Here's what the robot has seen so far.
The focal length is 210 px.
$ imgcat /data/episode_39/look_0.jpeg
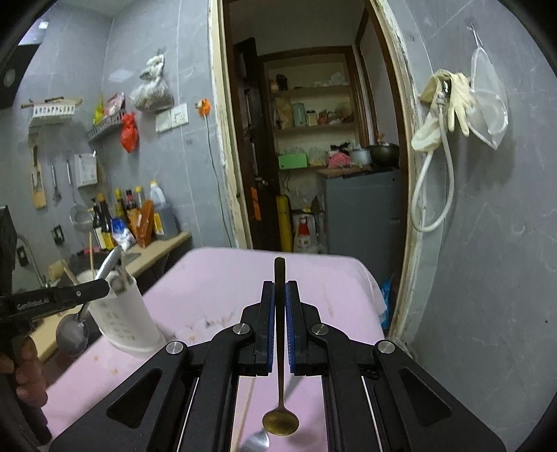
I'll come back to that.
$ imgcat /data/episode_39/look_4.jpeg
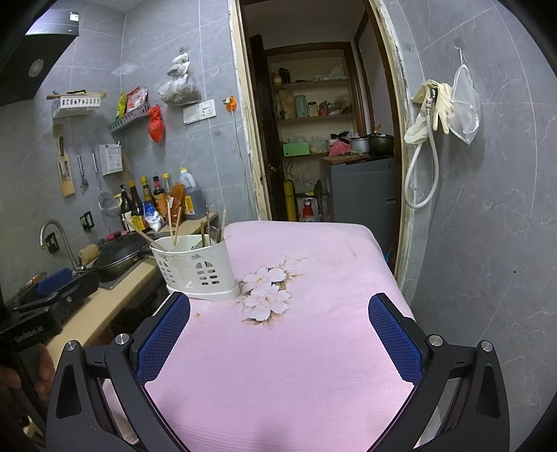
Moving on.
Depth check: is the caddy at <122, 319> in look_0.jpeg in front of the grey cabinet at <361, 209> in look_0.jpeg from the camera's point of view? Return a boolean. True
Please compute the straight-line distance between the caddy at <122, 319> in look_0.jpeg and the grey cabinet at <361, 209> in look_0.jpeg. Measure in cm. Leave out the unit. 112.3
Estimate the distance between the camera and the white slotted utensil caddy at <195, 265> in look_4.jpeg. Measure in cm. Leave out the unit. 39.1
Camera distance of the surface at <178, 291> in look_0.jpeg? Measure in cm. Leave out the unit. 43.6
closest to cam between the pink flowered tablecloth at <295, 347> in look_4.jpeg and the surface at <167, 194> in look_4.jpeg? pink flowered tablecloth at <295, 347> in look_4.jpeg
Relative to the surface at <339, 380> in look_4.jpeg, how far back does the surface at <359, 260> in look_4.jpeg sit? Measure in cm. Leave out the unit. 25.2
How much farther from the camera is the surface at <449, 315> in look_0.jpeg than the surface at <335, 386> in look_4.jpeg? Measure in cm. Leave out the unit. 35.7
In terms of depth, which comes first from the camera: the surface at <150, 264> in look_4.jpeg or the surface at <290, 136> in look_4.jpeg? surface at <150, 264> in look_4.jpeg
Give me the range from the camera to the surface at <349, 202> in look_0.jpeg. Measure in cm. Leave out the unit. 108.1
